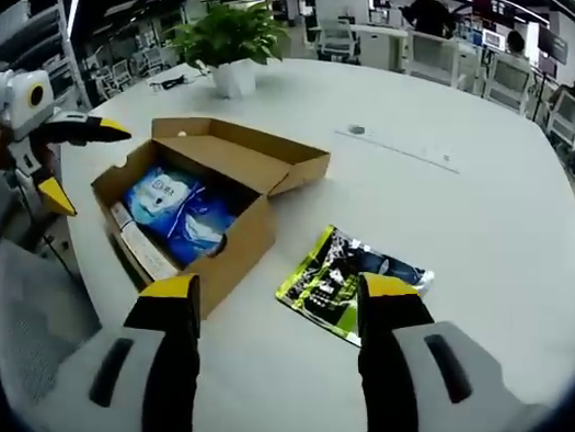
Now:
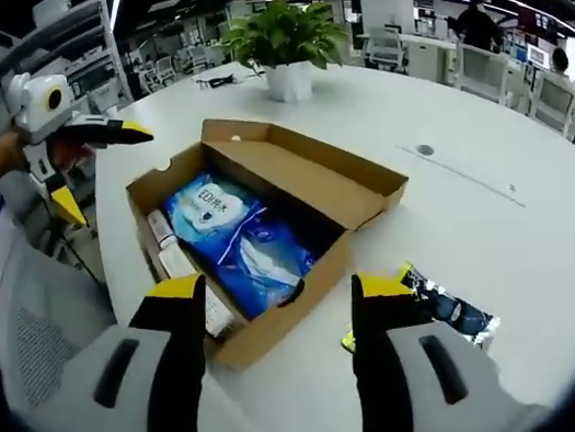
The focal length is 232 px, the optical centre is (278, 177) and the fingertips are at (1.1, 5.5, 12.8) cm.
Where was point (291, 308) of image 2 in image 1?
[221, 261]
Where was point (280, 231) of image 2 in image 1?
[216, 205]
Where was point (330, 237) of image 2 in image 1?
[252, 204]
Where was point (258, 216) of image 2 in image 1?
[198, 195]
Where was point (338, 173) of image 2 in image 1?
[265, 154]
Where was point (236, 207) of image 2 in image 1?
[181, 191]
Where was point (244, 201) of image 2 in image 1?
[188, 184]
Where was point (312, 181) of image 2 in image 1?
[243, 163]
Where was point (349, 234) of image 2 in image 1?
[265, 199]
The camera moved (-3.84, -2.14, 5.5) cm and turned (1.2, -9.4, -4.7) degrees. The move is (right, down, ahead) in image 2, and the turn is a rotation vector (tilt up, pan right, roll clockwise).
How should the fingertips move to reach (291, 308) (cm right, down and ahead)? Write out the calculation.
Same point in image 1: (221, 261)
Lens distortion: too large to triangulate
Estimated depth: about 16.9 cm
Right of the camera: about 1.1 cm
Down from the camera: about 10.9 cm
Offset = (right, down, depth) - fingertips = (1.1, 10.9, 16.9) - (1.1, 5.5, 12.8) = (0.0, 5.4, 4.1) cm
Between the fingers? no
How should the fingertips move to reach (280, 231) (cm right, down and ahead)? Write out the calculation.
Same point in image 1: (216, 205)
Lens distortion: too large to triangulate
Estimated depth: about 24.9 cm
Right of the camera: about 0.3 cm
Down from the camera: about 6.0 cm
Offset = (right, down, depth) - fingertips = (0.3, 6.0, 24.9) - (1.1, 5.5, 12.8) = (-0.8, 0.5, 12.1) cm
Between the fingers? no
